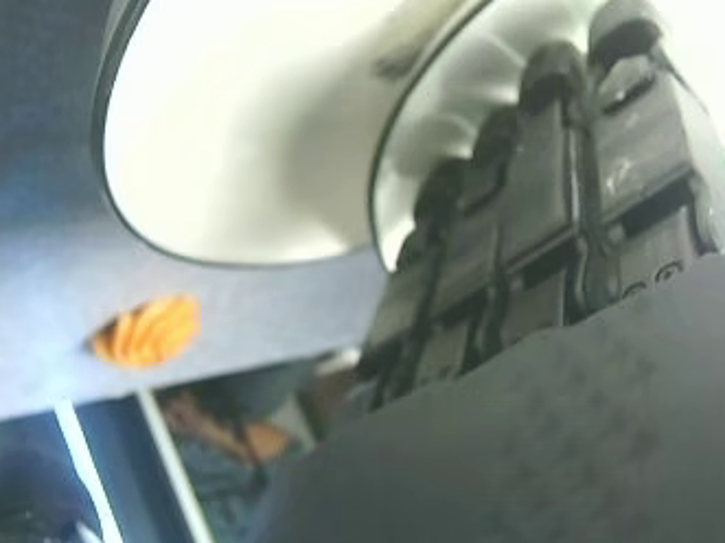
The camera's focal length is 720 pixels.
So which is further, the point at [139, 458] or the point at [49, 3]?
the point at [139, 458]
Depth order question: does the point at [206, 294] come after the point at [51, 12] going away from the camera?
yep
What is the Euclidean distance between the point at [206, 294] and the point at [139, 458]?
~34.2 cm
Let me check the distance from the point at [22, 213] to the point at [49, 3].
~6.9 cm
